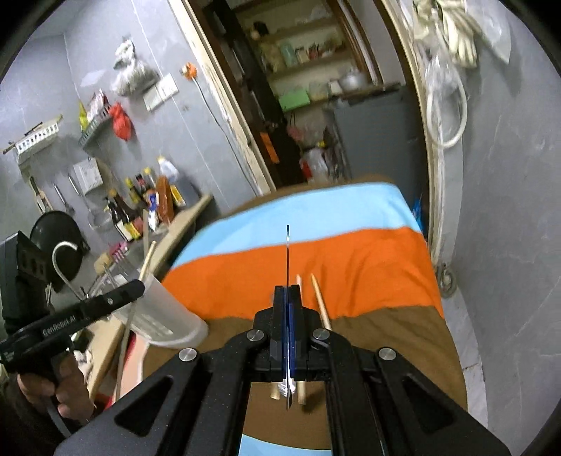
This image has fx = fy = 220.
What's the distance to the wooden counter from the camera position, in centimetres?
Answer:
Looking through the camera, the wooden counter is about 71.3 cm away.
